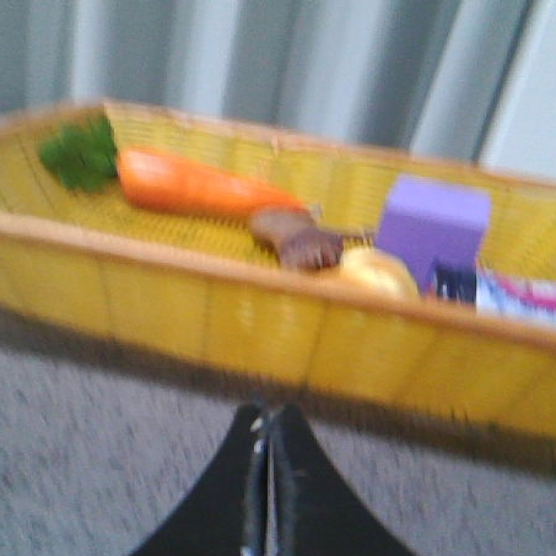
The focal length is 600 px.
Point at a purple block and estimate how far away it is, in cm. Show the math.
Pixel: (435, 221)
Edges: (382, 220), (478, 248)
Size in pixels = sqrt((478 - 382)^2 + (248 - 220)^2) = 100 px
Actual size ≈ 5.8 cm
Depth = focal length * actual size / size in pixels = 600 * 5.8 / 100 = 34.8 cm
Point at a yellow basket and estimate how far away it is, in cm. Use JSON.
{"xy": [184, 287], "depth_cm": 23.2}
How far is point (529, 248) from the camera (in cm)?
44.7
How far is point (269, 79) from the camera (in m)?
0.657
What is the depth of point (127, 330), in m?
0.269
